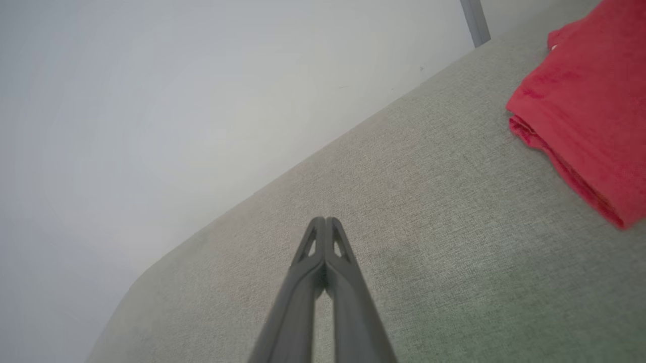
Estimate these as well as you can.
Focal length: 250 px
1. What depth does the camera see the spot at pixel (x=566, y=101) at? I need it in cm. Roughly is fine.
approx. 16 centimetres
2. Find the real distance, not the image one, between the spot at pixel (x=334, y=195) and the spot at pixel (x=566, y=101). I need it in cm. Roughly is fine.
approx. 20 centimetres
3. Please identify which of the spot at pixel (x=585, y=45) and the spot at pixel (x=521, y=309) is nearest the camera.
the spot at pixel (x=521, y=309)
4. which one closer to camera, the spot at pixel (x=416, y=232) or the spot at pixel (x=374, y=187)?
the spot at pixel (x=416, y=232)
5. Please tell me the depth of the spot at pixel (x=457, y=49) as seen from the camera. I need it in cm. Roughly is fine.
approx. 46 centimetres
6. Guess how far the spot at pixel (x=334, y=195) is from the lens. I need it in cm. Roughly is fine.
approx. 27 centimetres
